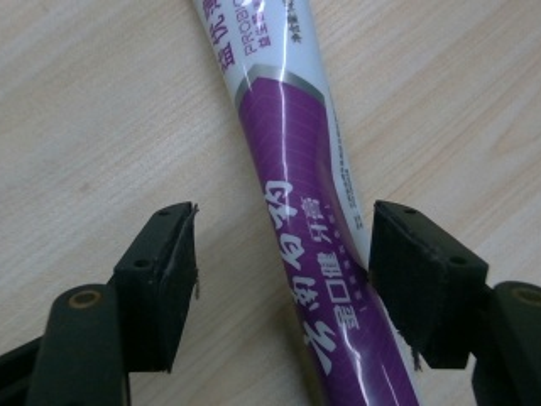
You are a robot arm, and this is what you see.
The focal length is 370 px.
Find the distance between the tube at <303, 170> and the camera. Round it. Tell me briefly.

The tube at <303, 170> sits 11 centimeters from the camera.

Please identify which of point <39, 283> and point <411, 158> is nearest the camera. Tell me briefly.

Checking point <39, 283> against point <411, 158>, the one with less depth is point <39, 283>.

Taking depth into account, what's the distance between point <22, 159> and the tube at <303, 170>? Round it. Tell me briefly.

Going straight from point <22, 159> to the tube at <303, 170> covers 9 centimeters.

